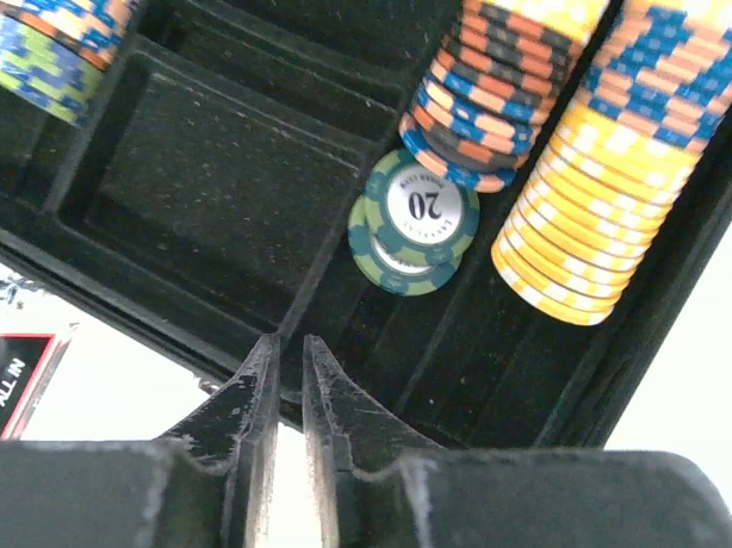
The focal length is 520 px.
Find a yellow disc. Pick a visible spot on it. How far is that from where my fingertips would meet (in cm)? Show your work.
Where the fingertips would meet: pixel (290, 344), depth ≈ 14.9 cm
Yellow disc: pixel (539, 191), depth ≈ 15.2 cm
Ahead = object depth - fingertip depth = 15.2 - 14.9 = 0.3 cm
Right of the fingertips ≈ 7.4 cm
Down from the fingertips ≈ -4.5 cm
Total distance = √(ahead² + right² + down²) = √(0.3² + 7.4² + (-4.5)²) = 8.7 cm
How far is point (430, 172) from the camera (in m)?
0.169
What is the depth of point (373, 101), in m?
0.178
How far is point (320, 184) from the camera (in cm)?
18.9
